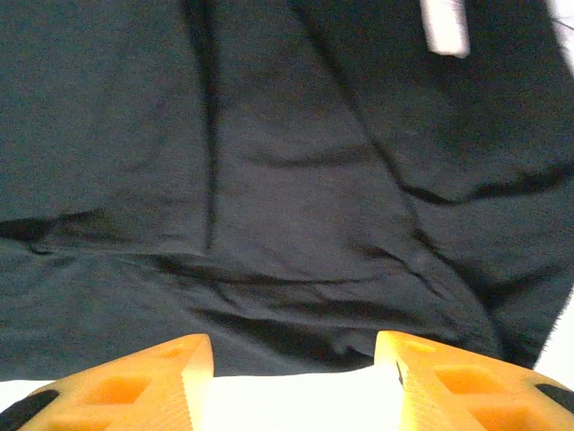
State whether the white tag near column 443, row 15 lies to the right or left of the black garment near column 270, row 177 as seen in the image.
right

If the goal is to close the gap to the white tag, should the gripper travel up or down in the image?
up

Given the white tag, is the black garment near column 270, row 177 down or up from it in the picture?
down

